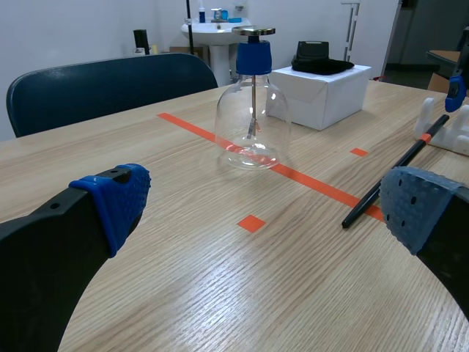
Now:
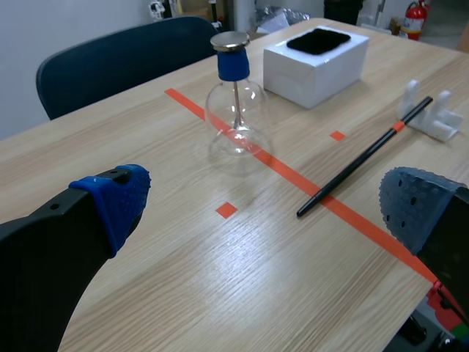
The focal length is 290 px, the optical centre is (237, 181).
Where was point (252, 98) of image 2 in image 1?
[273, 99]
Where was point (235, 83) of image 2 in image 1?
[254, 79]
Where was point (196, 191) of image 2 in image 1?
[207, 204]
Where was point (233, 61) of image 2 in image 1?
[256, 50]
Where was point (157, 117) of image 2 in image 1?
[151, 136]
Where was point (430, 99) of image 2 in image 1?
[447, 117]
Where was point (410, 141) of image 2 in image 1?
[437, 157]
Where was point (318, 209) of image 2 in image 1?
[366, 220]
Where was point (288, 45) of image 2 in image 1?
[294, 68]
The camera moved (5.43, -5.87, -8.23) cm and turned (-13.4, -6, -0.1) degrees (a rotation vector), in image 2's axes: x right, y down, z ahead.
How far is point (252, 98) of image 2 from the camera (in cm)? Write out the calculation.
Match in image 1: (273, 99)
Lens distortion: small
With the camera's turn undone = (273, 99) rotated by (13.4, 6, 0.1) degrees = (310, 16)
Parallax in y = 16 - 98 = -82 px
Pixels from centre = 16 - 181 = -165 px
Depth = (focal length × move down - pixels from centre × move ahead) / parallax = (290 × (-5.87) - (-165) × (-8.23)) / (-82) = (-1702.3 - 1357.95) / (-82) = -3060.25 / (-82) = 37.3 cm
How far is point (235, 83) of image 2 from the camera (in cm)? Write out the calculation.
Match in image 1: (254, 79)
Lens distortion: small
With the camera's turn undone = (254, 79) rotated by (13.4, 6, 0.1) degrees = (289, -8)
Parallax in y = -8 - 83 = -91 px
Pixels from centre = -8 - 181 = -189 px
Depth = (focal length × move down - pixels from centre × move ahead) / parallax = (290 × (-5.87) - (-189) × (-8.23)) / (-91) = (-1702.3 - 1555.47) / (-91) = -3257.77 / (-91) = 35.8 cm
